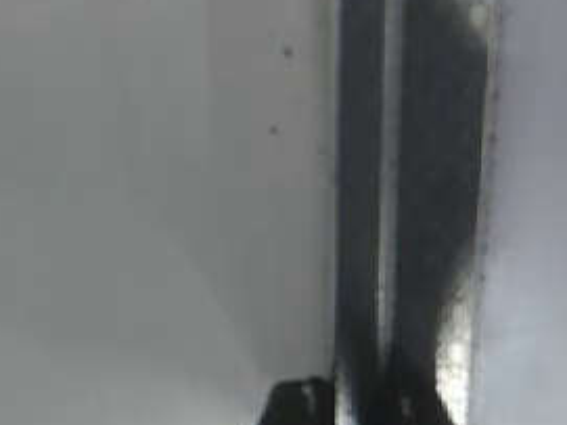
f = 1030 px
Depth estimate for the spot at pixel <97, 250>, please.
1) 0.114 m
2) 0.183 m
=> 1
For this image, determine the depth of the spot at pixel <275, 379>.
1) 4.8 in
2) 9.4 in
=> 1
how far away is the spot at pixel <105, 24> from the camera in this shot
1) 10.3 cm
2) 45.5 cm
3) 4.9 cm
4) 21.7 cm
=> 1
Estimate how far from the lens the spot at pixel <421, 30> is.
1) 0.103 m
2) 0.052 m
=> 1
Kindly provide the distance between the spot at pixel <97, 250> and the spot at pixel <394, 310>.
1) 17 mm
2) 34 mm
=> 2
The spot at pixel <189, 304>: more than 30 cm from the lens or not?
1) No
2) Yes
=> 1
